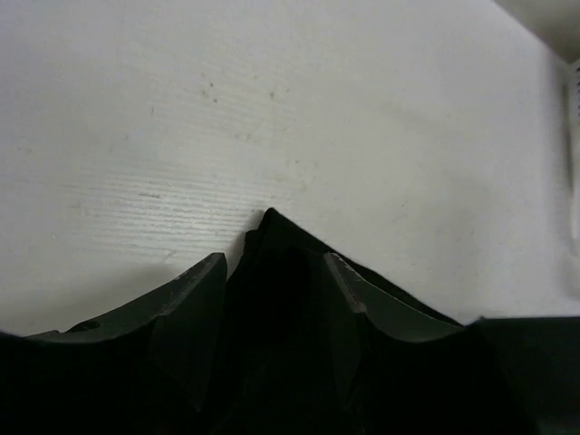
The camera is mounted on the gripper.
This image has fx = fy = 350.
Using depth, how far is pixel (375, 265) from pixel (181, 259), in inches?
The estimated distance from pixel (181, 259) to pixel (375, 265) is 5.6 inches.

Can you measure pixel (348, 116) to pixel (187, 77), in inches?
Pixel (187, 77) lies at a distance from pixel (348, 116) of about 4.6 inches.

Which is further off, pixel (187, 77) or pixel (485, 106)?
Depth comparison of pixel (187, 77) and pixel (485, 106): the farther is pixel (485, 106).

